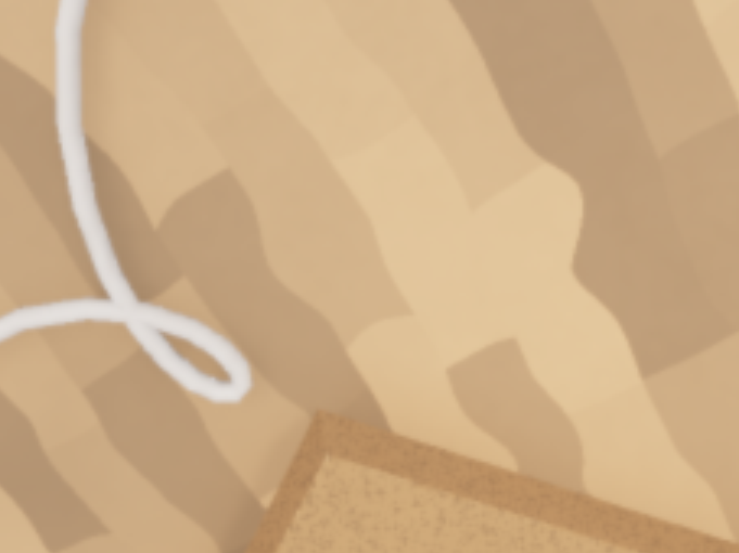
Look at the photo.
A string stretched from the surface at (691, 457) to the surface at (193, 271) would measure 154 millimetres.
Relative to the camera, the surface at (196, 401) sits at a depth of 254 millimetres.
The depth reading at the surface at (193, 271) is 237 millimetres.
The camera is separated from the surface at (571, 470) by 283 millimetres.
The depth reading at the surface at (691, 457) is 287 millimetres.
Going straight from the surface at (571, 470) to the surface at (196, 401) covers 111 millimetres.
